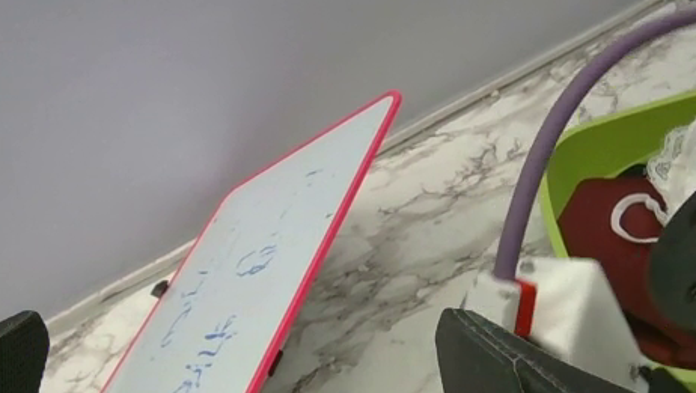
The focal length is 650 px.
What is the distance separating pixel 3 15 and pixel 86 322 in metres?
0.350

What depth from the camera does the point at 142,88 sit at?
2.200 ft

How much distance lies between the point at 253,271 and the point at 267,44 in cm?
29.4

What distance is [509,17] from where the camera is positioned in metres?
0.821

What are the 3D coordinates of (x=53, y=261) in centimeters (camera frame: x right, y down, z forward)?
(-34.4, 7.5, 72.5)

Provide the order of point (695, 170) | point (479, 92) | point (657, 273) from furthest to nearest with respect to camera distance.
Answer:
point (479, 92) → point (695, 170) → point (657, 273)

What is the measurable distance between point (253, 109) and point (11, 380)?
0.636m

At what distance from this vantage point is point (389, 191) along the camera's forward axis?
74.7 centimetres

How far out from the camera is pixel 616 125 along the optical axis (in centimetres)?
60.8

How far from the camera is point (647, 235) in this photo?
0.482 m

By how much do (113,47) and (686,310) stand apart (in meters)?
0.593

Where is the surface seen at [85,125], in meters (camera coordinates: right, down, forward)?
(-0.277, -0.075, 0.665)

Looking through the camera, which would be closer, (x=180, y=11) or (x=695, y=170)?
(x=695, y=170)

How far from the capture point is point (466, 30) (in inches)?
31.70

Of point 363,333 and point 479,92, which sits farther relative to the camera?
point 479,92

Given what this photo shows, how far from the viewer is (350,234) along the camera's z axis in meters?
0.713

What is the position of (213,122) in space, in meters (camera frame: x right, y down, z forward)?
(-0.152, -0.082, 0.724)

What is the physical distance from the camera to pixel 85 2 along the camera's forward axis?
60.8cm

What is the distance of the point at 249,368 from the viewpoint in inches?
15.74

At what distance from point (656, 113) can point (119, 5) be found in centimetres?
50.0

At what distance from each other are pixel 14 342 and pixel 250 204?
0.535 meters

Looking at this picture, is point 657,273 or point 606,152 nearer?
point 657,273

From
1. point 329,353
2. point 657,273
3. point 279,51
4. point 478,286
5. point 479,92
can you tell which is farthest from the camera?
point 479,92
